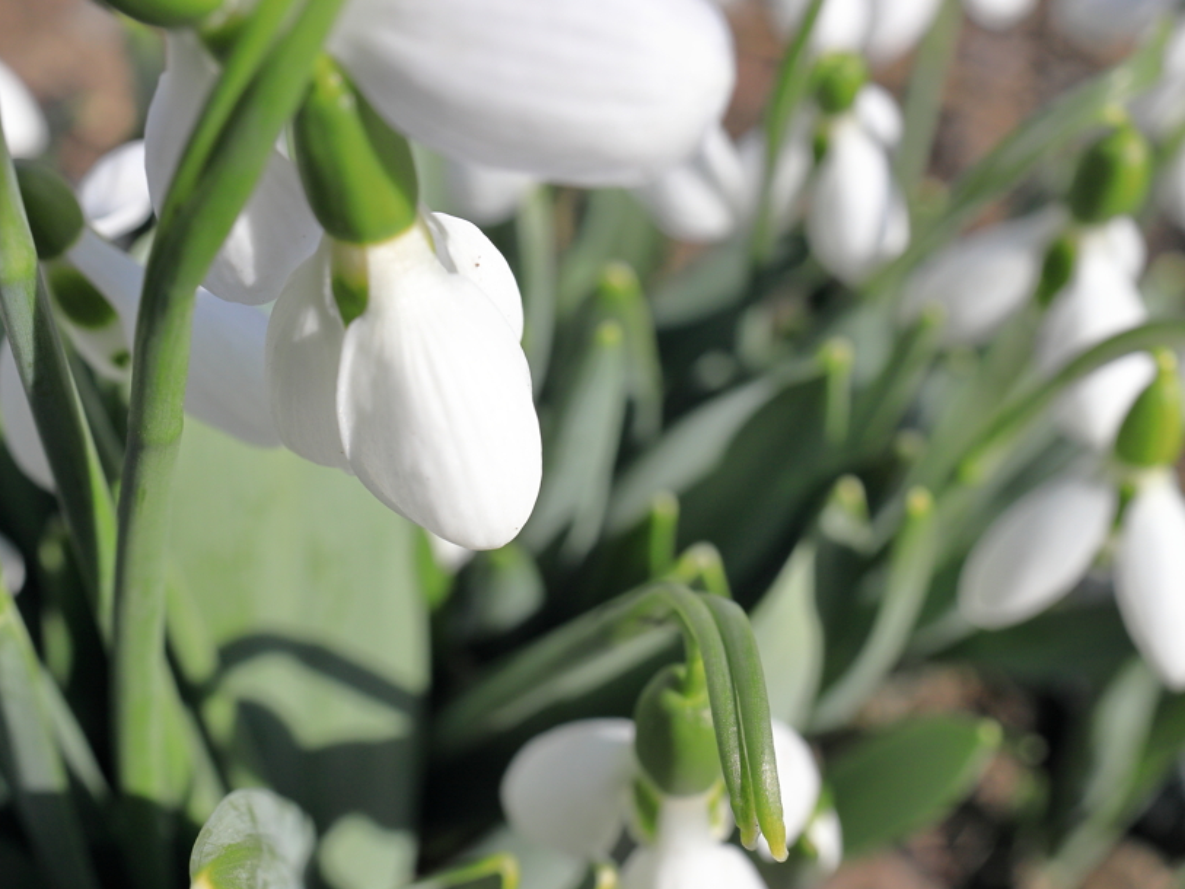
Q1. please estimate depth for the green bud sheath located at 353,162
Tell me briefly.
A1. 10.0 centimeters or so.

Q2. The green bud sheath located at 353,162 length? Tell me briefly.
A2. Around 1.1 centimeters long.

